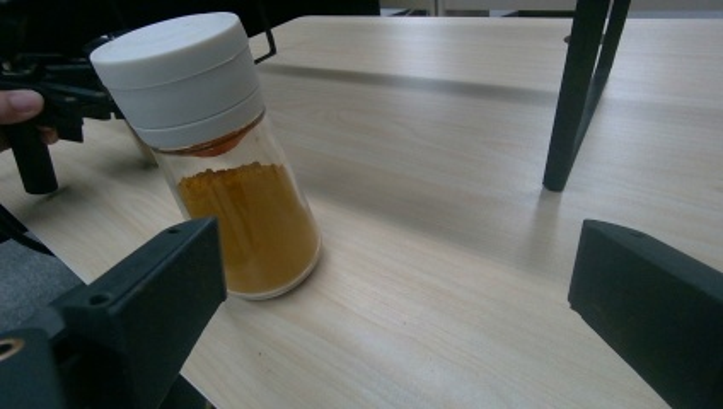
est. distance the spot at <52, 227> to the spot at <635, 225> (millimeters): 360
pixel of the white lid: <183, 82>
